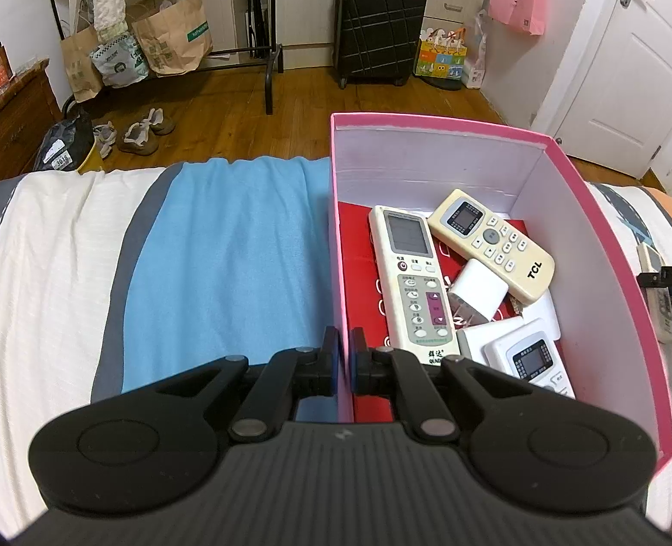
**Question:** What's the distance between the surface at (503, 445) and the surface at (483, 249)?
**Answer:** Around 9.4 in

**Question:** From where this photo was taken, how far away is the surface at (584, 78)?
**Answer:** Around 32.5 in

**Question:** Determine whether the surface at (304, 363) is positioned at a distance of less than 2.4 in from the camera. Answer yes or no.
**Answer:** No

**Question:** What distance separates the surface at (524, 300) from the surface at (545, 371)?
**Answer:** Around 3.0 in

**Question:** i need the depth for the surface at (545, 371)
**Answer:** Around 7.5 in

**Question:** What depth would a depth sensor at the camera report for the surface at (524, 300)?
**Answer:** Around 9.7 in

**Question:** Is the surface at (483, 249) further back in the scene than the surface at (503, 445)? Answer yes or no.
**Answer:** Yes

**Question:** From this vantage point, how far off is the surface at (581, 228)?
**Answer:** Around 8.4 in

